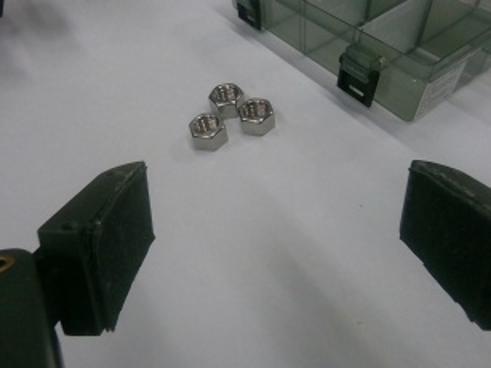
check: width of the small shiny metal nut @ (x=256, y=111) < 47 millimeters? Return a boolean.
true
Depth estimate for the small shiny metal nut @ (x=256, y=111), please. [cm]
22.0
